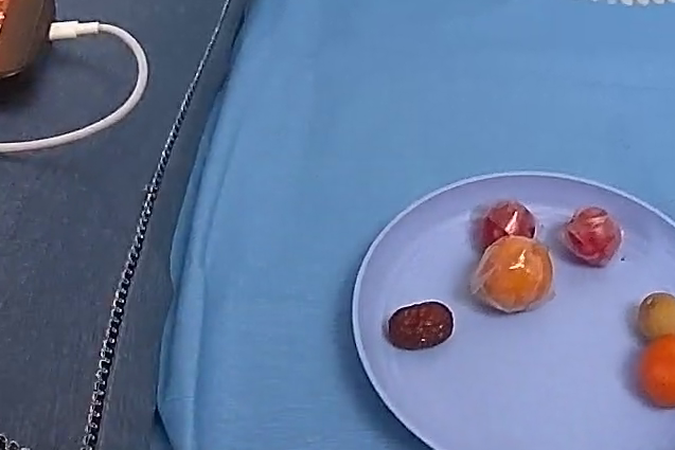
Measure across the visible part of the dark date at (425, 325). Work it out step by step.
Real size ≈ 3.6 cm
Edges: (384, 334), (453, 320)
Size in the image = √((453 − 384)² + (334 − 320)²) = 70 px
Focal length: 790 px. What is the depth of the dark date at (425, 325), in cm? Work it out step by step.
Distance = focal length × real size / size in the image = 790 × 3.6 / 70 = 40.6 cm
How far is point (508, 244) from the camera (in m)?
0.41
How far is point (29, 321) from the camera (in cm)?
28.1
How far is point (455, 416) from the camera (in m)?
0.38
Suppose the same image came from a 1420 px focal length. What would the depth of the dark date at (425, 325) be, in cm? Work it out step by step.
Distance = focal length × real size / size in the image = 1420 × 3.6 / 70 = 73.0 cm
